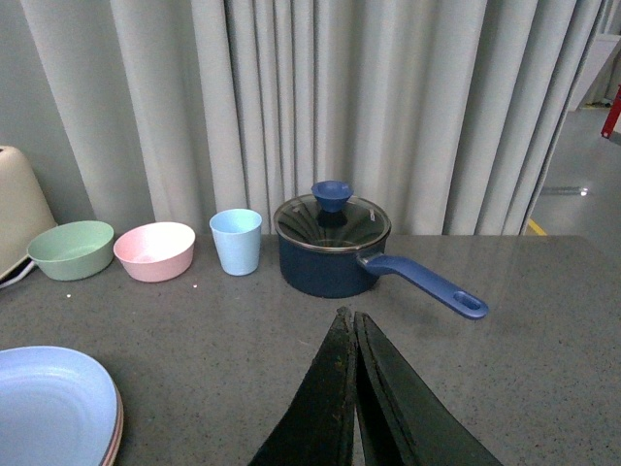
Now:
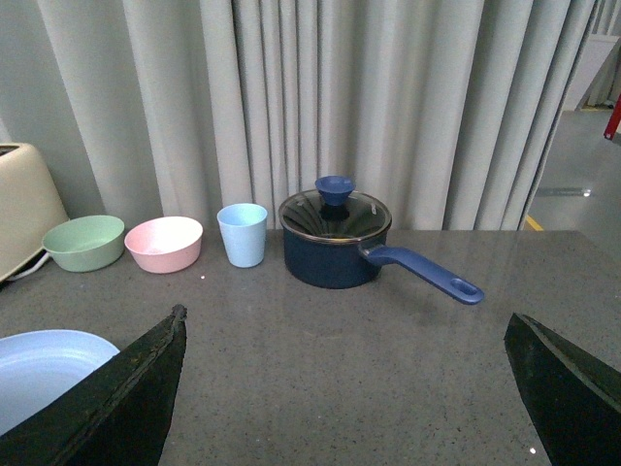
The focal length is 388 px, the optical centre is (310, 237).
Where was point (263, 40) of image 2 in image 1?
[257, 39]
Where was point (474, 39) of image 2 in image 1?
[477, 39]
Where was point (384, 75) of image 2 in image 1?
[383, 76]
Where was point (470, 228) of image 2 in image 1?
[471, 233]
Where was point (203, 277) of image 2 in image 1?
[195, 285]
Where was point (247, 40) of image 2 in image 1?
[241, 39]
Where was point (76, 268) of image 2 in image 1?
[62, 277]
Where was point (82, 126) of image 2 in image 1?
[69, 129]
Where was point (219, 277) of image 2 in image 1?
[212, 285]
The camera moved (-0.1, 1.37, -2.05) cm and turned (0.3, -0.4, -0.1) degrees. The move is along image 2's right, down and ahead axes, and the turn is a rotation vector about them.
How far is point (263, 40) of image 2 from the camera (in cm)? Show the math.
Match in image 1: (257, 39)
Lens distortion: small
With the camera's turn undone = (257, 39) rotated by (-0.3, 0.4, 0.1) degrees = (260, 42)
Parallax in x = 260 - 263 = -3 px, too small to triangulate
Depth by eye ≈ 55.8 cm
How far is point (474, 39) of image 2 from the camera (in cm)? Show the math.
Match in image 1: (477, 39)
Lens distortion: small
With the camera's turn undone = (477, 39) rotated by (-0.3, 0.4, 0.1) degrees = (480, 41)
Parallax in x = 480 - 474 = 6 px, too small to triangulate
Depth by eye ≈ 54.4 cm
